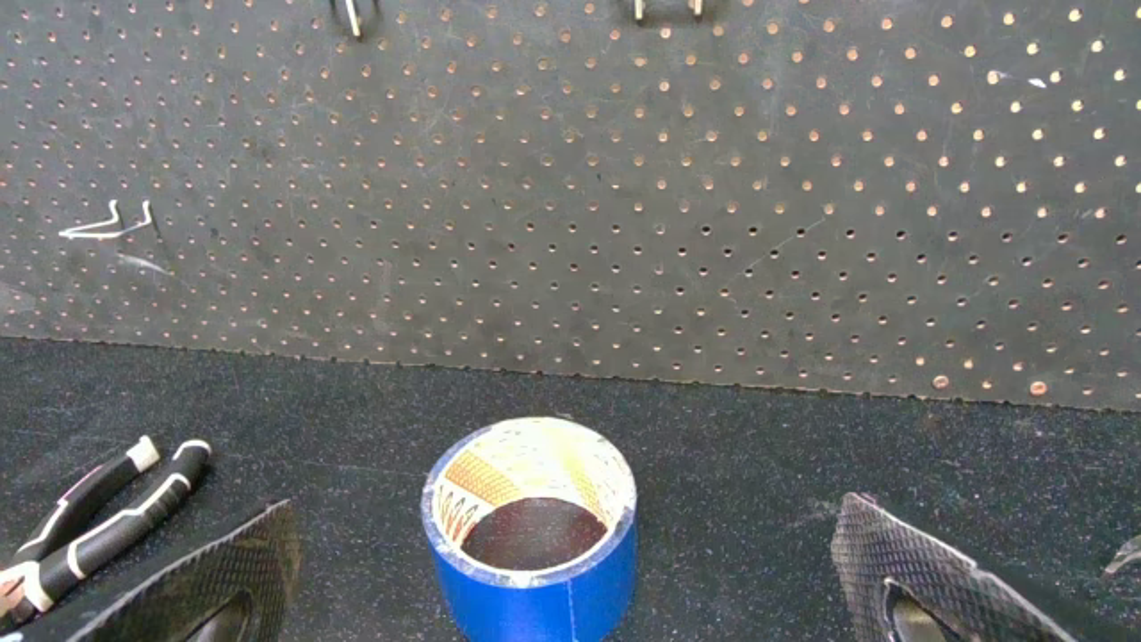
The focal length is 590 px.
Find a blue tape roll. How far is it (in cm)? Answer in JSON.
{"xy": [557, 605], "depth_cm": 21.4}
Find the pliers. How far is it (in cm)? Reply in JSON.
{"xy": [65, 553], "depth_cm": 27.3}
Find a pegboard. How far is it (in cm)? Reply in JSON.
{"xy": [787, 193], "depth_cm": 31.1}
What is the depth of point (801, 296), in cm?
33.6
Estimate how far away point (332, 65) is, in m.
0.332
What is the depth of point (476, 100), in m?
0.324
